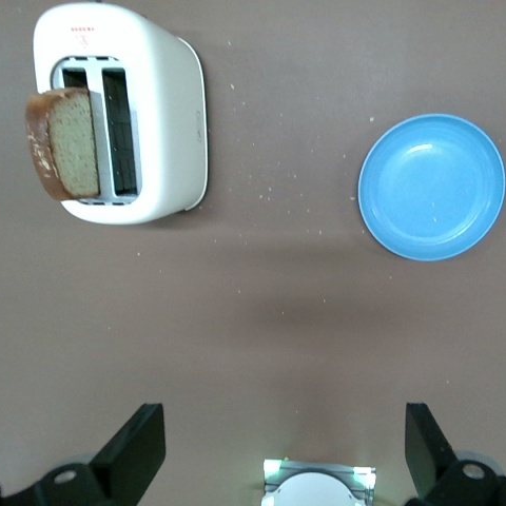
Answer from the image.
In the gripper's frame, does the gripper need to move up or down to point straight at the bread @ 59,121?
up

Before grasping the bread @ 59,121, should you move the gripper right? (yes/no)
no

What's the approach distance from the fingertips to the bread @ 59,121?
0.224 meters

